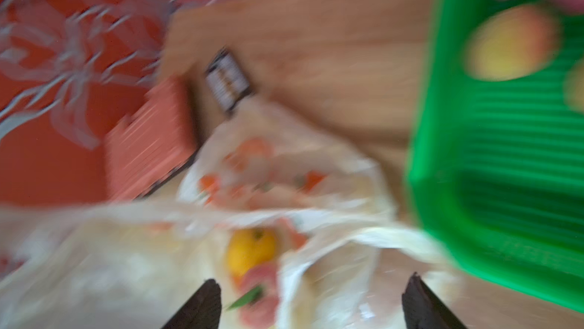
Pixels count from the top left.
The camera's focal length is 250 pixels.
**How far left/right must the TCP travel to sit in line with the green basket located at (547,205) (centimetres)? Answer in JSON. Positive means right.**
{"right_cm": 23.8}

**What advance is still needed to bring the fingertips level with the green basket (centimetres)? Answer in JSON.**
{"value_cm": 14.3}

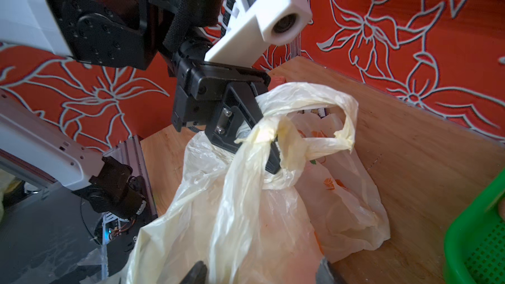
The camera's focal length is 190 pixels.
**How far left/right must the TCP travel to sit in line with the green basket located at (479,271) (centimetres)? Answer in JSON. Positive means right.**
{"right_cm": 33.0}

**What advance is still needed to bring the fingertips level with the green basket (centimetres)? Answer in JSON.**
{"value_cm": 12.8}

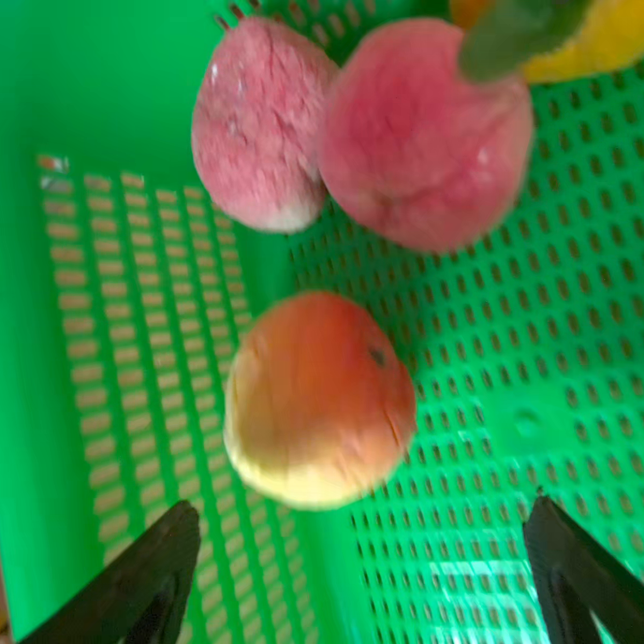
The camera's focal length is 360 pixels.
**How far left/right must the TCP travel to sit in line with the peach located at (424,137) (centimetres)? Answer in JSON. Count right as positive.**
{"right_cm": 1.4}

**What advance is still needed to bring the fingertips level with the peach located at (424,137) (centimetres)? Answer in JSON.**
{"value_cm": 3.9}

